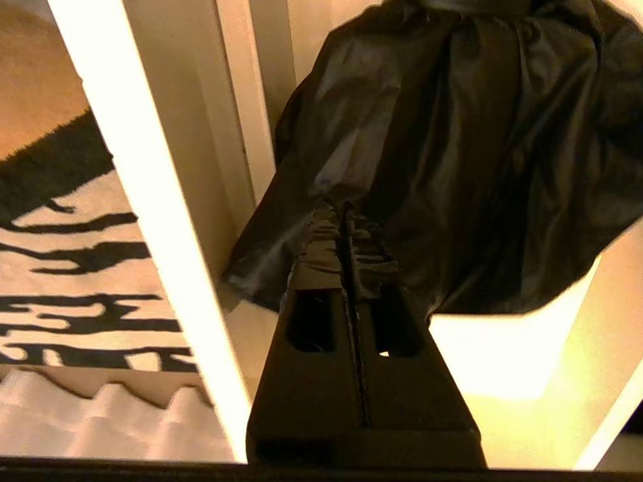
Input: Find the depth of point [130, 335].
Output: 0.854 meters
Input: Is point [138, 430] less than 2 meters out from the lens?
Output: Yes
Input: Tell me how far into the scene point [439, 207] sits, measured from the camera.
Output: 0.163 meters
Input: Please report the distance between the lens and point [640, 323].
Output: 0.209 meters
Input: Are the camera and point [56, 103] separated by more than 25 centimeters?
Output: Yes
